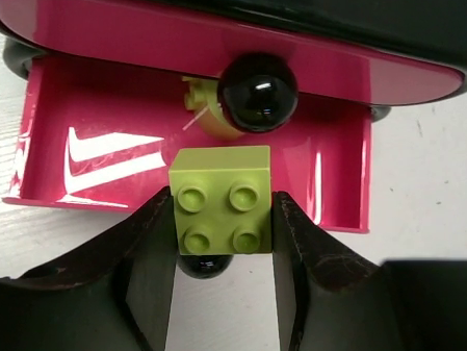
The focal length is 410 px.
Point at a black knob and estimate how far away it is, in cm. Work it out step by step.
Location: (259, 83)
Edge pixels: (217, 93), (296, 93)
Apparent size = 296 − 217 = 79 px
Real size ≈ 2.9 cm
Depth = focal length × real size ÷ apparent size = 410 × 2.9 ÷ 79 = 15.1 cm
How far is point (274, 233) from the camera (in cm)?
12.8
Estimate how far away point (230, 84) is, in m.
0.15
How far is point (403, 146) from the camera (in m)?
0.36
